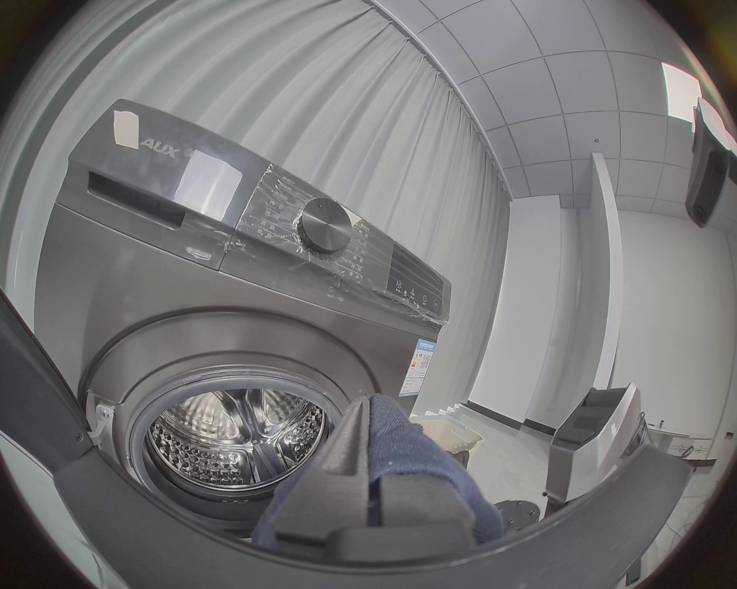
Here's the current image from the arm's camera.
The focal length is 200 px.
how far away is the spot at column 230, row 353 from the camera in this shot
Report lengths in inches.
Maybe 6.9 in.

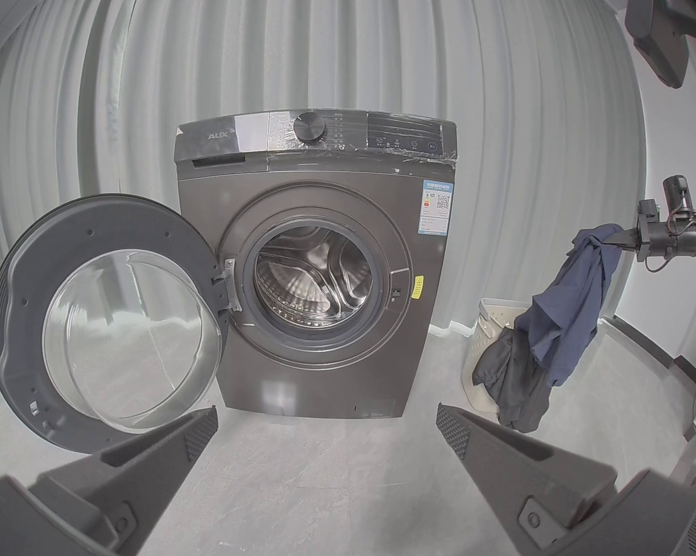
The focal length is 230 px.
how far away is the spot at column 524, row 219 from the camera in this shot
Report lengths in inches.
Maybe 41.2 in.

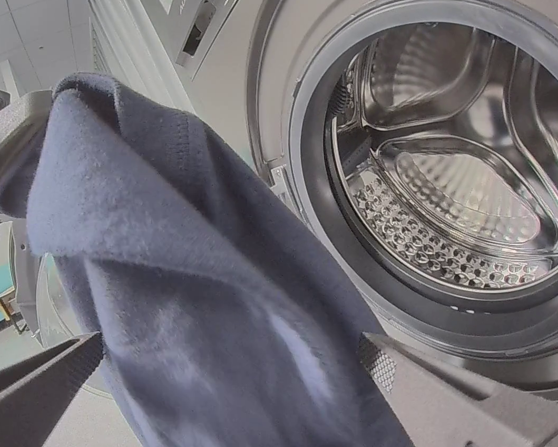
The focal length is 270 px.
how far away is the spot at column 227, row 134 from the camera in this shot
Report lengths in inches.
Maybe 15.3 in.

